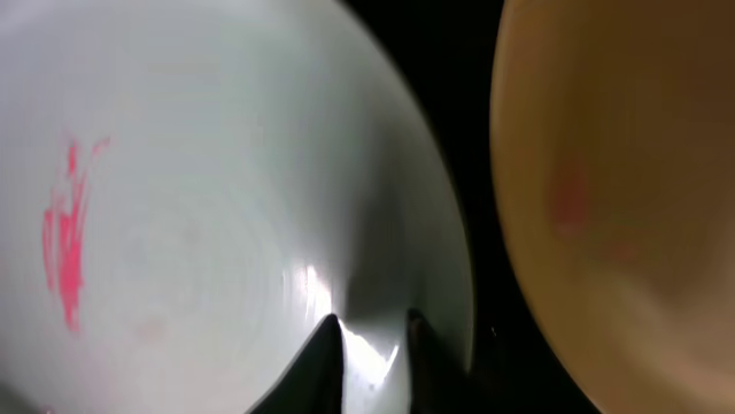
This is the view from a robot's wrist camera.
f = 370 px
Prompt: Between the yellow plate at (621,173) and pixel (163,291), how far is it?
Response: Just about 12.8 cm.

Prompt: Tell me how far it is between pixel (334,385) and pixel (562,128).
Response: I'd say 7.4 cm.

Prompt: If I'm looking through this camera, how far away is the yellow plate at (621,173)?
Response: The camera is 8.4 cm from the yellow plate at (621,173).

